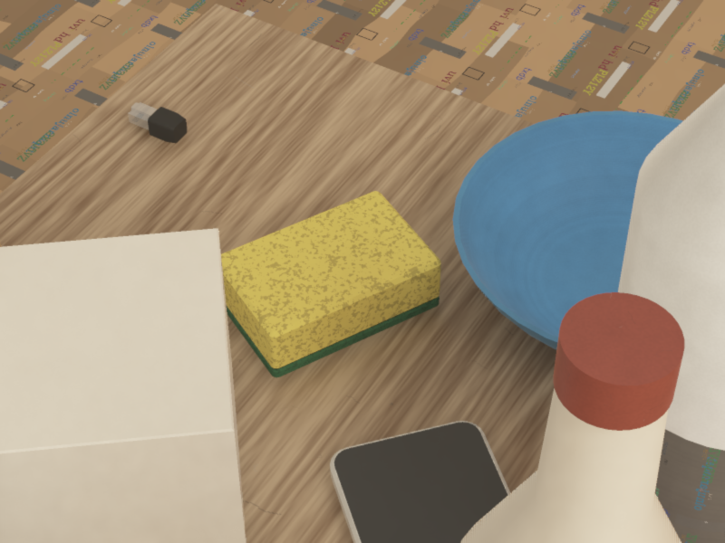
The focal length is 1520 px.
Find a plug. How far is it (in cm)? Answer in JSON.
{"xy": [159, 122], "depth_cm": 86.3}
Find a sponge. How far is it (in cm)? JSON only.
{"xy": [328, 282], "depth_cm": 74.8}
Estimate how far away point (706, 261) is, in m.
0.47
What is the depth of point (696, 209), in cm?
47.3
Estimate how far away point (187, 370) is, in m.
0.63
